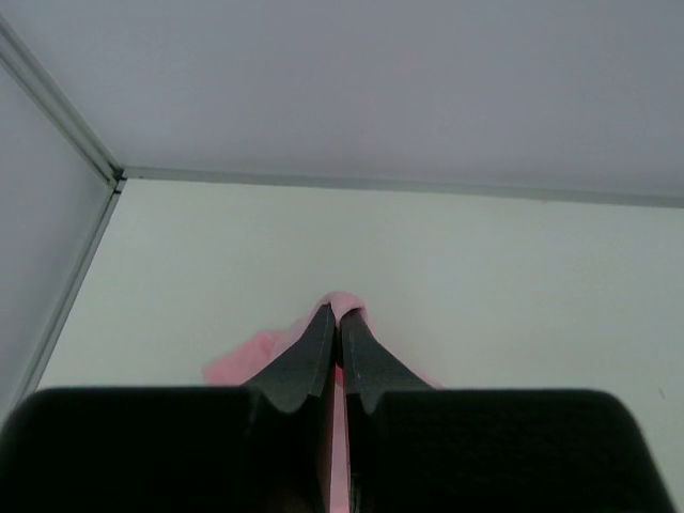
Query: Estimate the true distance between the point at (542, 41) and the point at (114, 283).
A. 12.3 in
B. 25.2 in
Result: B
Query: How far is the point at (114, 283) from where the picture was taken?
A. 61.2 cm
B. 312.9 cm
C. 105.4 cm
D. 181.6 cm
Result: A
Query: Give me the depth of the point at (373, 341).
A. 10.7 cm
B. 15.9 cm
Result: A
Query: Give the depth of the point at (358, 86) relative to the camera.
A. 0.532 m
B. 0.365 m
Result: A
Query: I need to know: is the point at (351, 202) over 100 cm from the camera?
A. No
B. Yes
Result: A
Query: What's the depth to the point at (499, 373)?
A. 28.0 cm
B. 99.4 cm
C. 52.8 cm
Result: C
